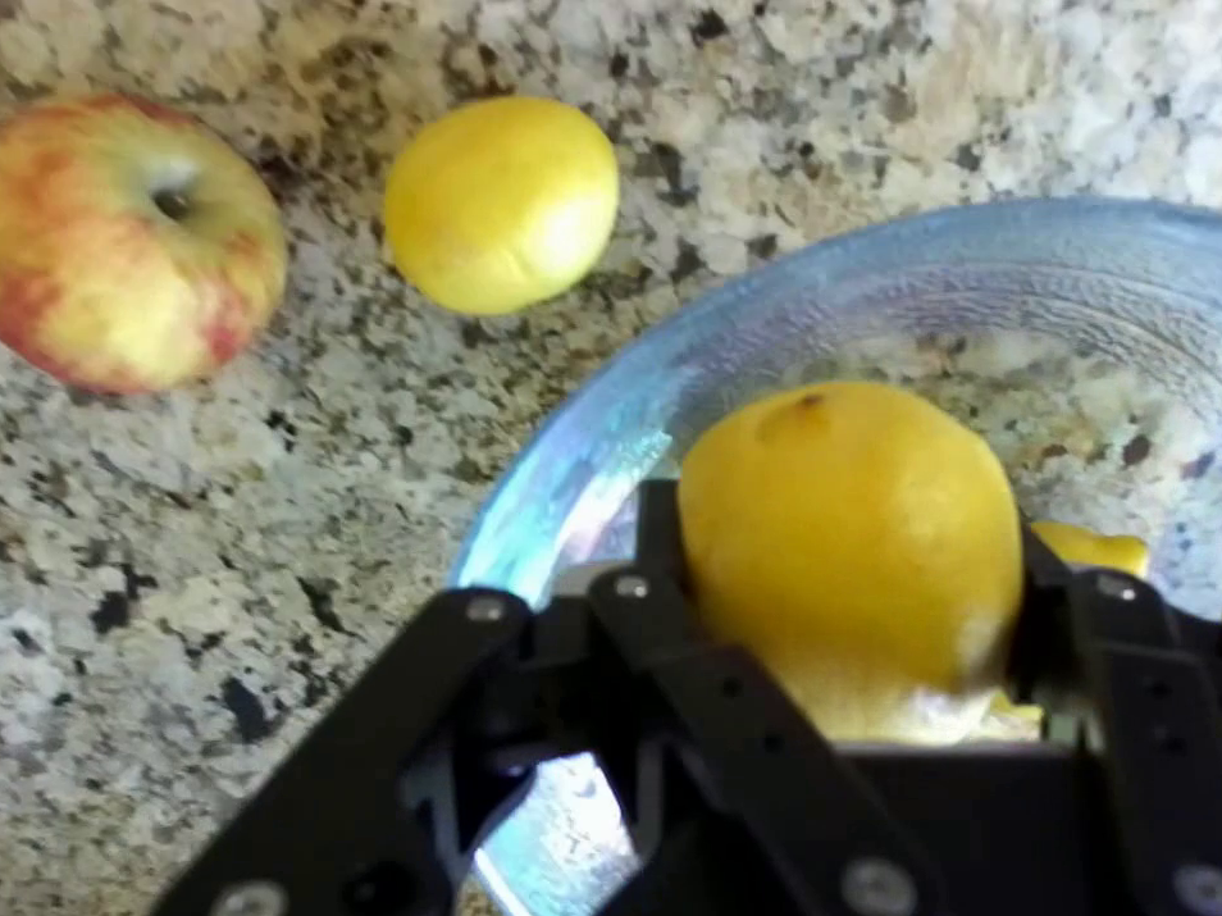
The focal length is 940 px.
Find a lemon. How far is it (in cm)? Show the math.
Position in the image: (502, 187)
Edge pixels: (384, 205), (616, 205)
Size in pixels = 616 - 384 = 232 px
Real size ≈ 6.4 cm
Distance from the camera = focal length · real size / size in pixels = 940 · 6.4 / 232 = 25.9 cm
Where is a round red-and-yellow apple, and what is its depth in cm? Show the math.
Position in the image: (114, 222)
Edge pixels: (22, 356), (209, 130)
Size in pixels = √((209 - 22)² + (356 - 130)²) = 293 px
Real size ≈ 8.0 cm
Distance from the camera = focal length · real size / size in pixels = 940 · 8.0 / 293 = 25.7 cm
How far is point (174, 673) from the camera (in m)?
0.38
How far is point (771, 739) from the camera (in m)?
0.09
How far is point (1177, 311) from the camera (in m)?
0.24
